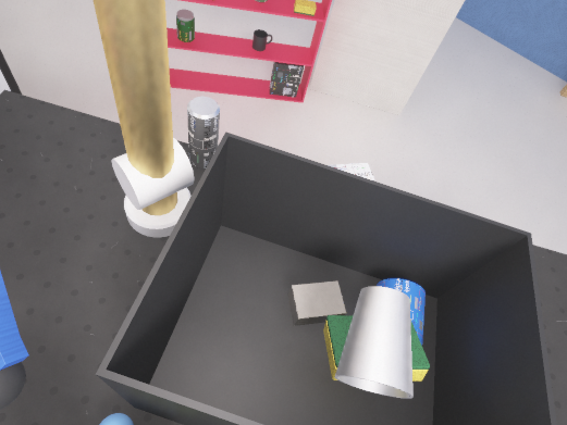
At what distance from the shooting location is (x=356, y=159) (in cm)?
206.9

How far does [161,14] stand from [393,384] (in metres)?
0.417

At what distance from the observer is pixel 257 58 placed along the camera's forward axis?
198.4cm

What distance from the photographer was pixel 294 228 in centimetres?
60.0

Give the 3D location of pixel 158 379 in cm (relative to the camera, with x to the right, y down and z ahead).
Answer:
(-16.7, 22.3, 50.6)

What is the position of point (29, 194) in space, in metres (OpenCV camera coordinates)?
(-0.420, -0.031, 0.623)

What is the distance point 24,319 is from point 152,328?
235 mm

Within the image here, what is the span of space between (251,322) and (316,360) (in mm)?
109

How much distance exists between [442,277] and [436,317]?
79 mm

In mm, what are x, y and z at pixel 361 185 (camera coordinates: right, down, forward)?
(98, -34, 480)

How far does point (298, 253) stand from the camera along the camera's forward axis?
64.9cm

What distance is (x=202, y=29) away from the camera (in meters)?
2.468

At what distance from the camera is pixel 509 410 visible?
1.332ft

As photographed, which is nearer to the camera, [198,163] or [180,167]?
[180,167]

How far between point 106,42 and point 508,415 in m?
0.553

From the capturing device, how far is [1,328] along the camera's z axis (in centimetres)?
28.2

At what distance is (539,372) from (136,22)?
1.665ft

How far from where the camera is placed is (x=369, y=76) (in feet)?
7.116

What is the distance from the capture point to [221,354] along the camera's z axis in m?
0.538
